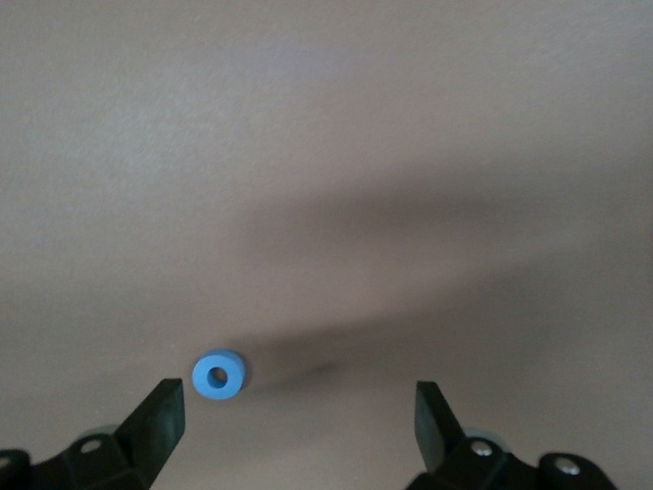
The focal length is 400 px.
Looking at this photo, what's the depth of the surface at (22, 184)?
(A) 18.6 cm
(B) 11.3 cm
A
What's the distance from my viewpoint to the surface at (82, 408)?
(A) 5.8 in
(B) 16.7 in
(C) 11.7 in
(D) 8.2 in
D
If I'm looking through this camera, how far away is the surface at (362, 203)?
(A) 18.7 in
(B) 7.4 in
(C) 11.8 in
B
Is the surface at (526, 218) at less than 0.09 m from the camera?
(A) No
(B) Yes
A
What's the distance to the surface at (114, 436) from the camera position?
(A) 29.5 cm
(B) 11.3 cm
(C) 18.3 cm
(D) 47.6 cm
B
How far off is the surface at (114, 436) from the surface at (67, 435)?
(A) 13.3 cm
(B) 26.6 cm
A
